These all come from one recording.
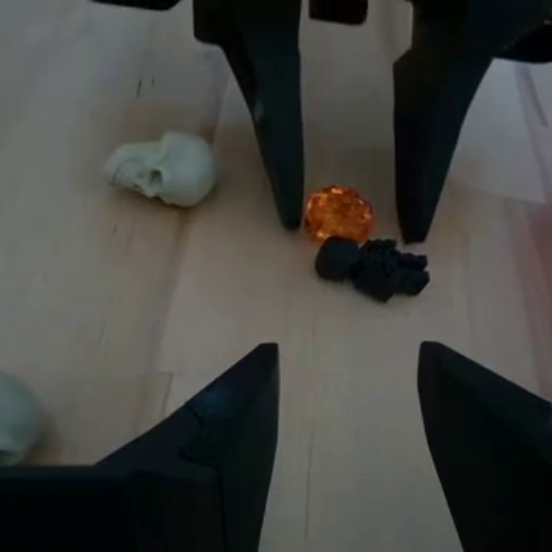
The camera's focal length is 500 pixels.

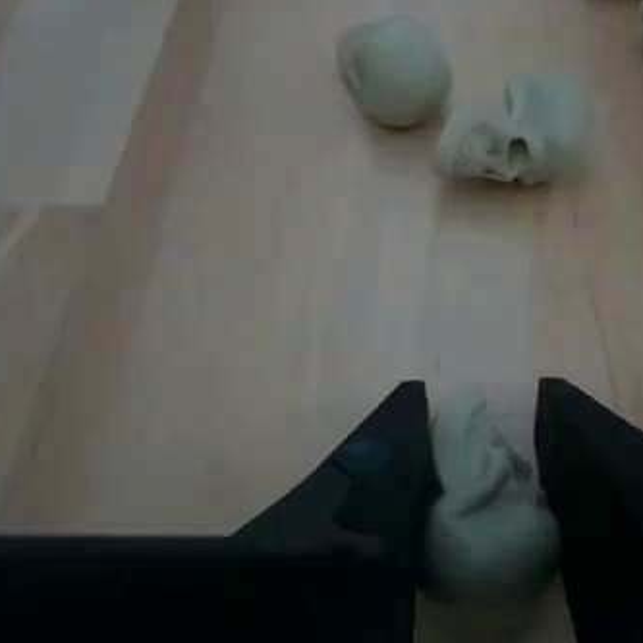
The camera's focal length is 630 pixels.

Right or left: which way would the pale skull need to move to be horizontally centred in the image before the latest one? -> right
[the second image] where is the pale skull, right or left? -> right
